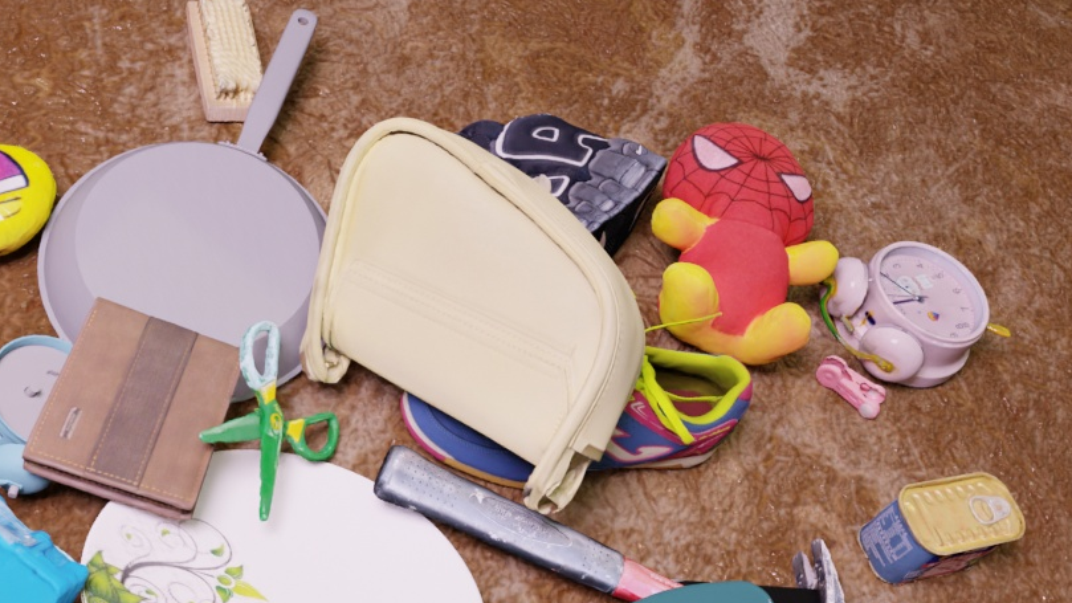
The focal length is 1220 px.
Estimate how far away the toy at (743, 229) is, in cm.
95.2
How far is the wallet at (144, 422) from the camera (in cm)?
70.7
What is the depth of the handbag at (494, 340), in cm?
76.7
